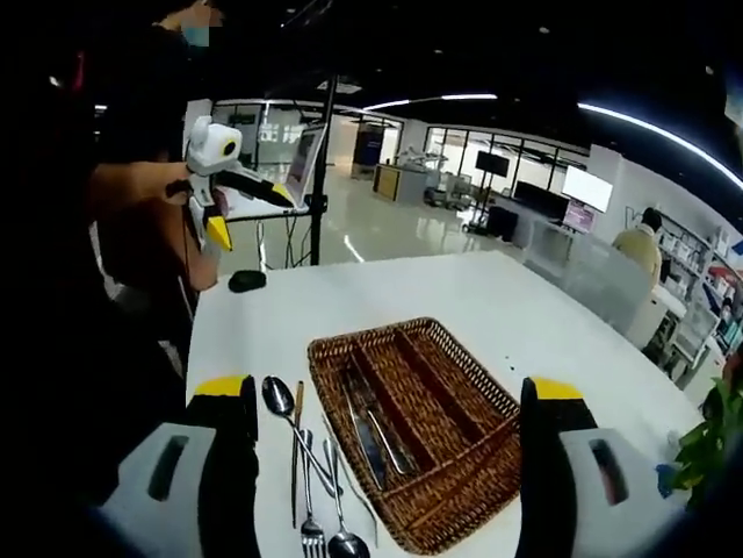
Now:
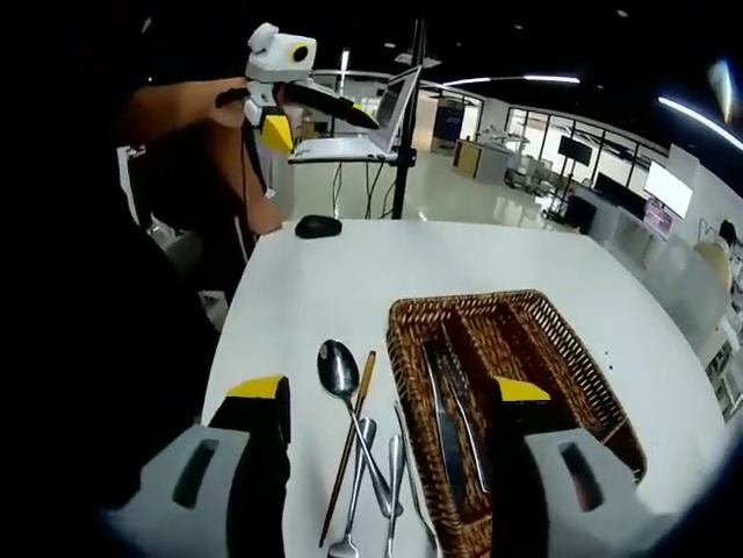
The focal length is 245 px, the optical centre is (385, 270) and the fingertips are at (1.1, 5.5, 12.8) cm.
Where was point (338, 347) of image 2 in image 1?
[275, 380]
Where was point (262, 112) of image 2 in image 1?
[204, 211]
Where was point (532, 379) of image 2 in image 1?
[430, 388]
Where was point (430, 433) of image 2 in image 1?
[344, 431]
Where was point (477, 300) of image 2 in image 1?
[376, 332]
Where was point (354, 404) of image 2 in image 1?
[294, 420]
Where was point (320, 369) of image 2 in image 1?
[265, 396]
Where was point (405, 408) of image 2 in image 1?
[329, 418]
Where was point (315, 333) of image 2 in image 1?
[257, 371]
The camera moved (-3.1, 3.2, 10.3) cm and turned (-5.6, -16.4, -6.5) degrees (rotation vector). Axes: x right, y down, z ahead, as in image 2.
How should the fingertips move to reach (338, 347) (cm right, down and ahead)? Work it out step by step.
In image 1: (275, 380)
Lens distortion: too large to triangulate
Depth: about 25.5 cm
Right of the camera: about -5.1 cm
Down from the camera: about 8.3 cm
Offset = (right, down, depth) - fingertips = (-5.1, 8.3, 25.5) - (1.1, 5.5, 12.8) = (-6.2, 2.8, 12.7) cm
Is that point where the fingertips would close? no
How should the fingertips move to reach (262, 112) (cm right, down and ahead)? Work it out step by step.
In image 1: (204, 211)
Lens distortion: too large to triangulate
Depth: about 18.1 cm
Right of the camera: about -12.0 cm
Down from the camera: about -15.6 cm
Offset = (right, down, depth) - fingertips = (-12.0, -15.6, 18.1) - (1.1, 5.5, 12.8) = (-13.1, -21.1, 5.3) cm
Is that point where the fingertips would close? no
